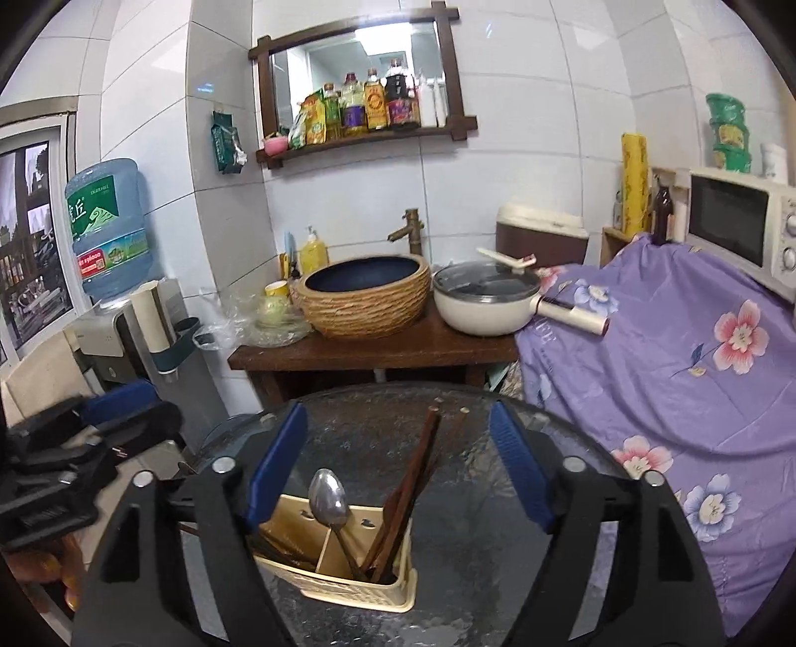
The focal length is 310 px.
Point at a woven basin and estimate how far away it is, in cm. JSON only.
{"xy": [366, 294], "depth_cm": 71.5}
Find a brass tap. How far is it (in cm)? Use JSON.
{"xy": [411, 229], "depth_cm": 96.4}
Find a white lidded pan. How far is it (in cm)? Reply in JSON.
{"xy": [485, 304], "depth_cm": 67.1}
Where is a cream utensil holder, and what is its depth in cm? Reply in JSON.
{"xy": [344, 573], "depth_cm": 21.7}
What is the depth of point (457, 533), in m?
0.318
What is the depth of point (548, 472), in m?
0.077
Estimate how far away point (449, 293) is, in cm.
72.1
